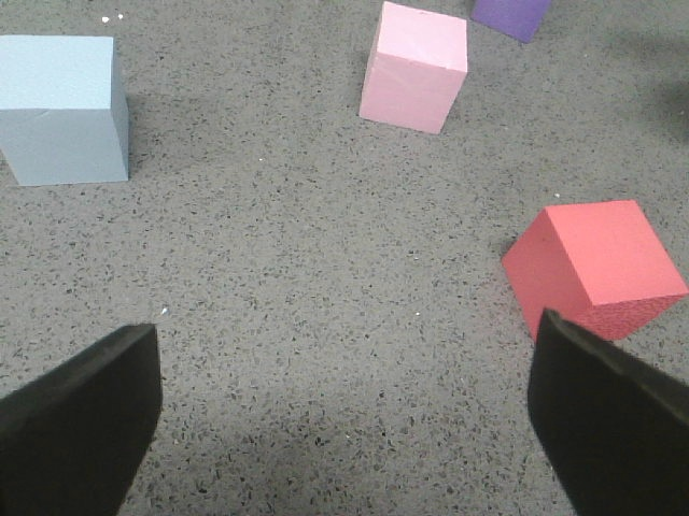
Input: What's the z-distance of point 196,324 from the camera? Roughly is fine. Tell me briefly.
Output: That's 11 in.
Input: which is nearer, point 412,321 or point 326,104
Tell me briefly.
Output: Point 412,321, it seems.
Input: If you measured from the camera, would point 207,149 or point 489,396 be closer? Tell me briefly.
Output: Point 489,396 is in front.
Input: Work out how far point 286,313 is from the camera's viewpoint. Roughly is fine. Tell me briefly.
Output: About 12 in from the camera.
Input: Report the depth value at point 473,22. Roughly is fine. Tell me briefly.
Output: I'd estimate 19 in.
